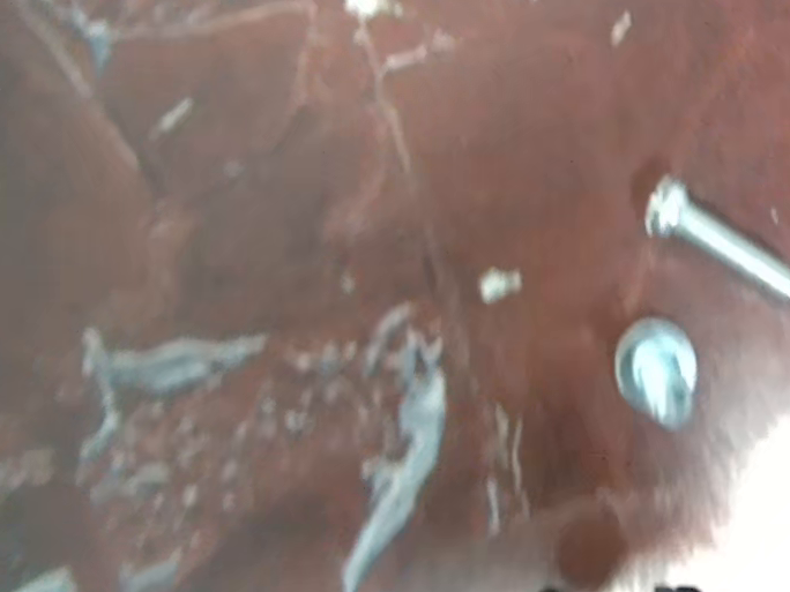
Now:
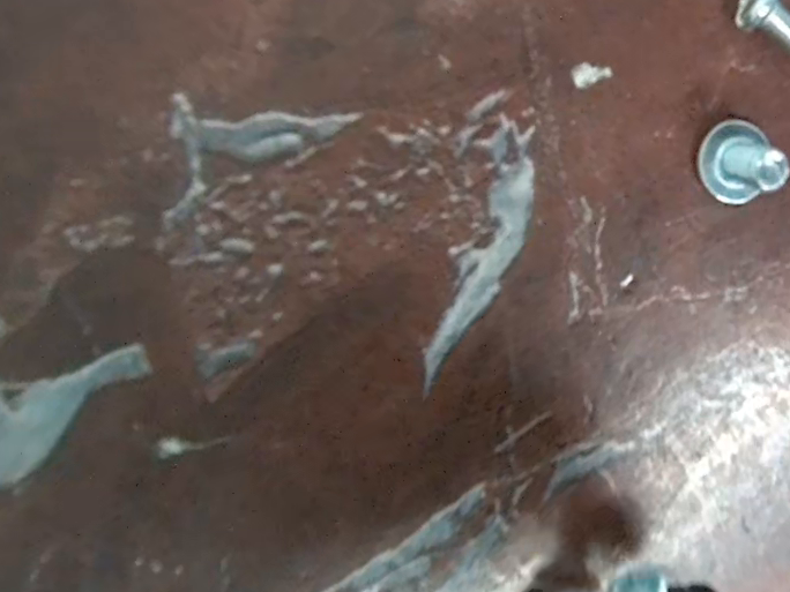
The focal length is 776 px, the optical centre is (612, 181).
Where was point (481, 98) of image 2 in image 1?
[386, 315]
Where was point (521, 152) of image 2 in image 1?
[430, 366]
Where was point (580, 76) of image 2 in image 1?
[487, 286]
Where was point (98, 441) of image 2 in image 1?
out of view
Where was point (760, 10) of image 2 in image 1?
[670, 215]
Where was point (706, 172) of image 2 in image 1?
[623, 379]
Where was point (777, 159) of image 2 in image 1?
[703, 359]
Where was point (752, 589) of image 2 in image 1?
out of view
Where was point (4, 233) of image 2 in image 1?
out of view
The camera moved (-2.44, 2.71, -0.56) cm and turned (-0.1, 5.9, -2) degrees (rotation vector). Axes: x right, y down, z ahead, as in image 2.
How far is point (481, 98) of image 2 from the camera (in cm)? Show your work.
Same point in image 1: (386, 315)
Lens distortion: small, but non-square pixels can throw off triangulation
Estimated depth ≈ 11.0 cm
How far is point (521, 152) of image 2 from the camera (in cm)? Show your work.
Same point in image 1: (430, 366)
Lens distortion: small, but non-square pixels can throw off triangulation
Estimated depth ≈ 11.2 cm
